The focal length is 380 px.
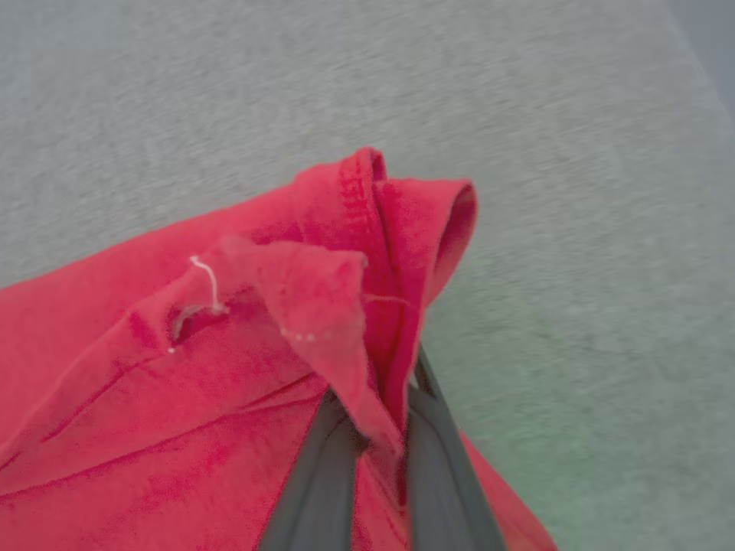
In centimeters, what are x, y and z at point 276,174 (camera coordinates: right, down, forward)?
(-3.8, -4.2, 15.7)

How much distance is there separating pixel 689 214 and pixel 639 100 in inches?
1.97

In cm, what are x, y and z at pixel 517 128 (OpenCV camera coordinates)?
(6.1, -6.0, 15.2)

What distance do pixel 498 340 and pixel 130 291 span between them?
0.139 metres

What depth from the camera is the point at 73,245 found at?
0.531 feet

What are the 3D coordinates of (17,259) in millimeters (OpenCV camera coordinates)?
(-155, -7, 164)

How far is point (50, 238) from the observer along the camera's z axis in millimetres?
164

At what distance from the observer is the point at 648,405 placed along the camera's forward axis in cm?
13.1

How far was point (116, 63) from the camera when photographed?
0.184 m

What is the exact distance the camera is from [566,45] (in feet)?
0.508

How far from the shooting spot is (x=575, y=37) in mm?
155

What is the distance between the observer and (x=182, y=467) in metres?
0.134

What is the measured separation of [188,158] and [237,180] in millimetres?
27

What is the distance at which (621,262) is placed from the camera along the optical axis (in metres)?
0.140

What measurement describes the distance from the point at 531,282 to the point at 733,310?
0.239ft

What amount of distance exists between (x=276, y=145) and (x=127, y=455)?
133 millimetres

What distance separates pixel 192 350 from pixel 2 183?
14.0 centimetres

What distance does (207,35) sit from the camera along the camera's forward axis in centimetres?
18.1
